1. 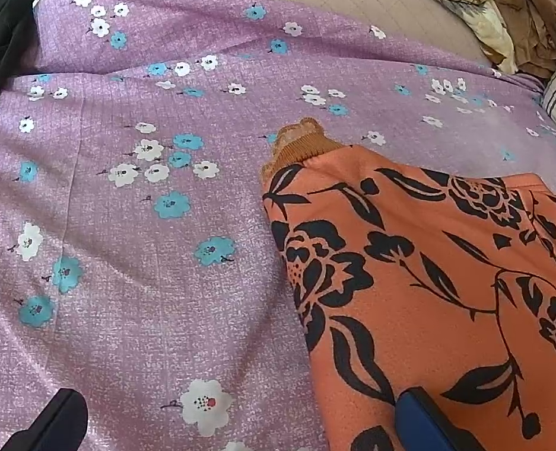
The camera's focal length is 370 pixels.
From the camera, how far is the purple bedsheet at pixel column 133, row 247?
approx. 7.8 inches

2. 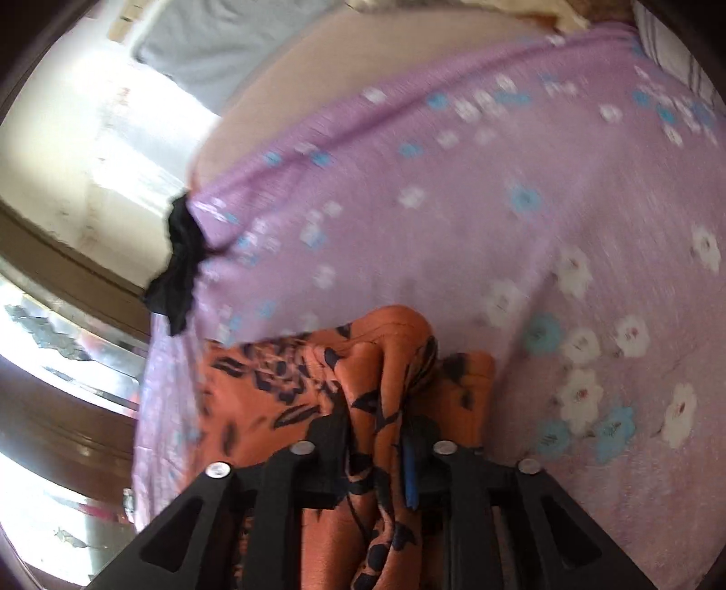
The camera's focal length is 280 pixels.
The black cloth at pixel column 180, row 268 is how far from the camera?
approx. 19.9 inches

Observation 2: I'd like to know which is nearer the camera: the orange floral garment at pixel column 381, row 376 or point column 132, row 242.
the orange floral garment at pixel column 381, row 376

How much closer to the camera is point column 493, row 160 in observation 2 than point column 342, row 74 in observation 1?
9.5 inches

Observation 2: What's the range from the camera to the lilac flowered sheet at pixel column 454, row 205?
approx. 6.8 inches

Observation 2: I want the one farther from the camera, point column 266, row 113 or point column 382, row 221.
point column 266, row 113

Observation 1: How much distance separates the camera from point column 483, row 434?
approx. 3.8 inches

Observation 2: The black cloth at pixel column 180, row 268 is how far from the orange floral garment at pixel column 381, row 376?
approx. 23.4 inches

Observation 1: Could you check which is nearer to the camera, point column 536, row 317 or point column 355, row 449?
point column 355, row 449

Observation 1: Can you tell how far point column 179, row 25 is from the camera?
approx. 15.5 inches

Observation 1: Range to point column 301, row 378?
approx. 6.0 inches

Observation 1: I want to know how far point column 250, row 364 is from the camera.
approx. 6.1 inches

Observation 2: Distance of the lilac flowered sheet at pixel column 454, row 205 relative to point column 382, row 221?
approx. 2.5 inches

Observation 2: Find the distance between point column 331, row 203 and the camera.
approx. 11.1 inches

